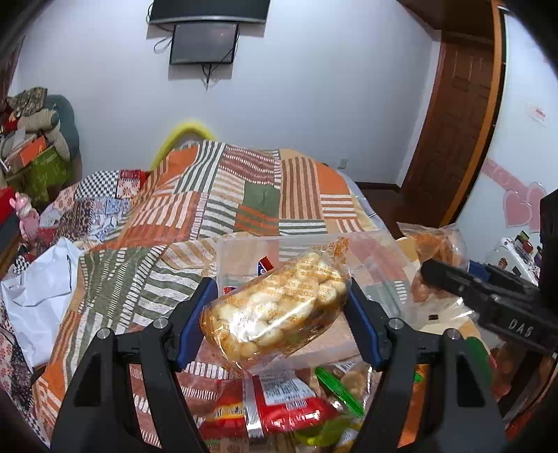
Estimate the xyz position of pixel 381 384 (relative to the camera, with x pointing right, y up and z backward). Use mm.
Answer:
(32, -50, -48)

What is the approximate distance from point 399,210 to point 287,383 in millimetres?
2079

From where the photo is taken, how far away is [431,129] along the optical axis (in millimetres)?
1541

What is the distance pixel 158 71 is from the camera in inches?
35.19

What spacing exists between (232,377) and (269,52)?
1522 mm

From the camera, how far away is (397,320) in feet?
0.24

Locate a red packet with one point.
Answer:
[279, 415]

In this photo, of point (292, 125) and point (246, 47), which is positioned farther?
point (292, 125)

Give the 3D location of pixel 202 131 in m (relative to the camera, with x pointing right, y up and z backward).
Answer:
(-0.496, 0.612, -1.233)

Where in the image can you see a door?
(453, 115)

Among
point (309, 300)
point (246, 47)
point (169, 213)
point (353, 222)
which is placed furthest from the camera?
point (246, 47)

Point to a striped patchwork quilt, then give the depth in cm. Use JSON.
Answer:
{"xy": [216, 195], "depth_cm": 48.7}

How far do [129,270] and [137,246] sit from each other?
0.05m

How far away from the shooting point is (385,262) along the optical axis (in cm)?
30.1

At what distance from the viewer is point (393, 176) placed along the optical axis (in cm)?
205.7

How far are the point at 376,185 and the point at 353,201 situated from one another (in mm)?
1655

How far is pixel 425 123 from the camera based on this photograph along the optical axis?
5.226 feet

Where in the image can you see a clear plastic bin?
[241,254]

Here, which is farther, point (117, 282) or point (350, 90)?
point (350, 90)

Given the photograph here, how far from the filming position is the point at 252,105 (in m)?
1.25

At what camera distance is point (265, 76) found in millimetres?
1138
